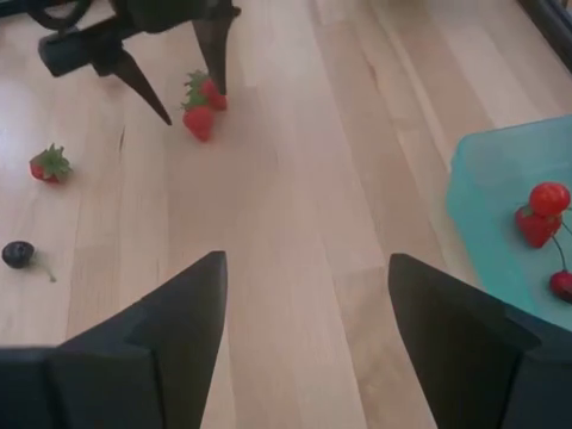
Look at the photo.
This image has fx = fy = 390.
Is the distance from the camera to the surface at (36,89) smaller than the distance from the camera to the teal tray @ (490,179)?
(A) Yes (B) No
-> B
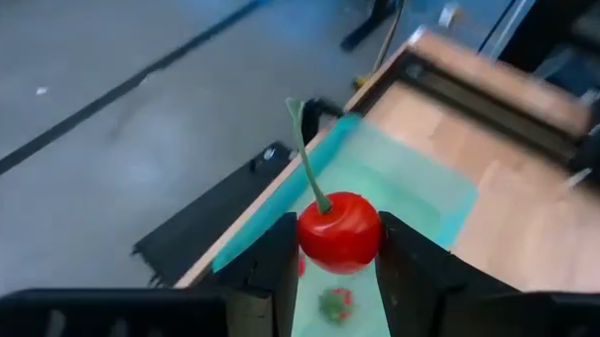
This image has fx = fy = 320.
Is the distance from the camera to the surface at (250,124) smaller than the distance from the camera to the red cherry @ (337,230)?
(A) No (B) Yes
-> A
